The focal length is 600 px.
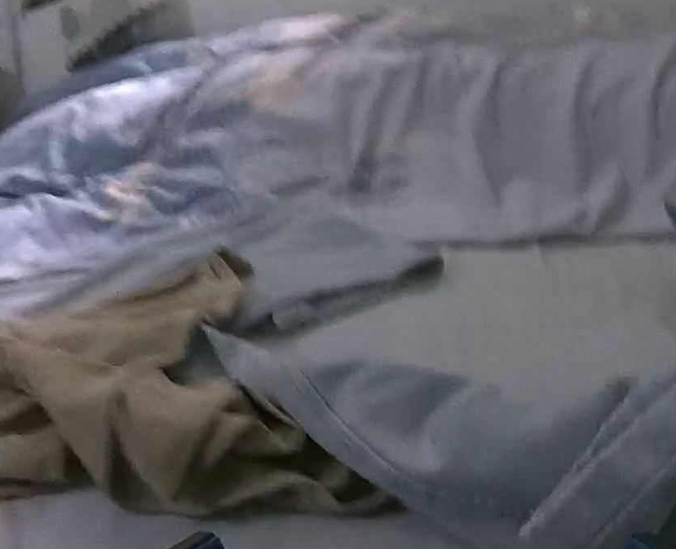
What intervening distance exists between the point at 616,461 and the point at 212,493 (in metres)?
0.186

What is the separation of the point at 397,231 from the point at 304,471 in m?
0.401

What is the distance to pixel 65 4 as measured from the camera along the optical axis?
1.261 metres

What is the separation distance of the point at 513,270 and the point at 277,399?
1.032 feet

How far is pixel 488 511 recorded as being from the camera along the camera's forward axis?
23.7cm

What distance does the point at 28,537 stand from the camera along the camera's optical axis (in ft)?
0.923

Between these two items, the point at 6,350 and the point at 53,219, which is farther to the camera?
the point at 53,219

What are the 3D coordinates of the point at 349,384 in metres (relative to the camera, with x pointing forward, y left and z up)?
(0.301, -0.006, -0.055)

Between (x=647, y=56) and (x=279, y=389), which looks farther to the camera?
(x=647, y=56)

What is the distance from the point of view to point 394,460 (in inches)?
10.02

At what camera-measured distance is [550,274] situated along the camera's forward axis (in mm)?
532

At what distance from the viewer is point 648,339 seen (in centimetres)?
40.1

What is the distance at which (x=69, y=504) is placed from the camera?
304 millimetres

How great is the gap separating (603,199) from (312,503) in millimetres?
538

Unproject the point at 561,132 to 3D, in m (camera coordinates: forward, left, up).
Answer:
(0.763, -0.289, 0.199)

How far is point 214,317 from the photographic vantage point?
444 mm

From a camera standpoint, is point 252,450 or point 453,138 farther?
point 453,138

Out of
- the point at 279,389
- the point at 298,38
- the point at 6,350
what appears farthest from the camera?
the point at 298,38

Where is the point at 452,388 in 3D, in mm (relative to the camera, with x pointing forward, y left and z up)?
(293, -57, -56)

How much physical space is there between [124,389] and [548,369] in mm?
264

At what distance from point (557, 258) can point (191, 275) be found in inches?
13.59

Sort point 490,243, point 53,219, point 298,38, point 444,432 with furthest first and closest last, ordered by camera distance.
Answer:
point 298,38 → point 53,219 → point 490,243 → point 444,432

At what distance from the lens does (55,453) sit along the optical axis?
31.1 centimetres
